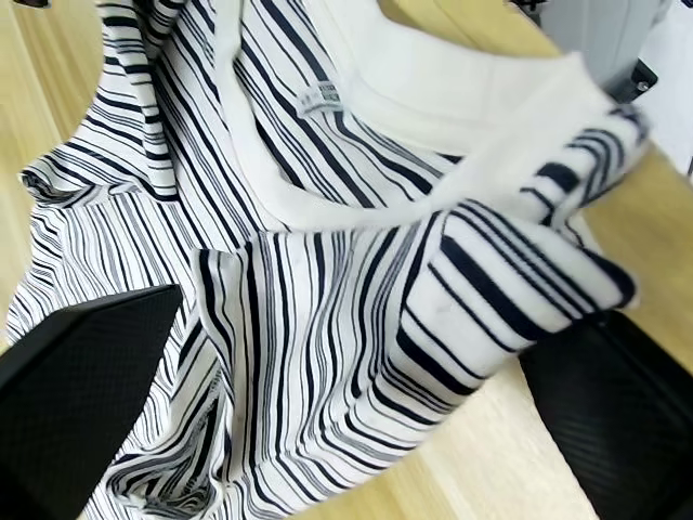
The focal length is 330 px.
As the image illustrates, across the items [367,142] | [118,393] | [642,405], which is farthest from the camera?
[367,142]

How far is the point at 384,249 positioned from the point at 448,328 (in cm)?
2.8

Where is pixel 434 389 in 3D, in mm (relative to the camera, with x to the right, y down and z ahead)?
(17, 22, 66)

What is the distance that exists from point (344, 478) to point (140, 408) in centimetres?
6.4

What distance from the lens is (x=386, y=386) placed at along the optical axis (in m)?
0.07

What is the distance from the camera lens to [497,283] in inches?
2.16

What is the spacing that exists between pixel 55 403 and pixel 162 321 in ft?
0.11

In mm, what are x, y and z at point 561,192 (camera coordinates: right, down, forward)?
(40, -16, 62)

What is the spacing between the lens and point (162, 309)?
8.5 cm

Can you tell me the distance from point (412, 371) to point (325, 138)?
9.0cm

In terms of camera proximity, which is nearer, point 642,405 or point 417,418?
point 642,405

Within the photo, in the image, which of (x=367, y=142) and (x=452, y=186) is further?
(x=367, y=142)

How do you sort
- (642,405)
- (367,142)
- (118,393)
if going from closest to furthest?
(642,405)
(118,393)
(367,142)

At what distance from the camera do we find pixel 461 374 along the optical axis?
61mm

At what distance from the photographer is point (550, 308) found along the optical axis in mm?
54

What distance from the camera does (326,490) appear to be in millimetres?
120

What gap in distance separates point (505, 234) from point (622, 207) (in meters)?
0.05

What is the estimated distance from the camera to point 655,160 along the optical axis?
7.5 cm

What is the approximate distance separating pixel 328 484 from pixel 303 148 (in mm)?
121

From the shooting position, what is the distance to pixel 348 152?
0.12 meters

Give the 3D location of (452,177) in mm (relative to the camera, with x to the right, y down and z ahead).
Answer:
(23, -23, 74)

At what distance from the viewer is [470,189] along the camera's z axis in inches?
2.81
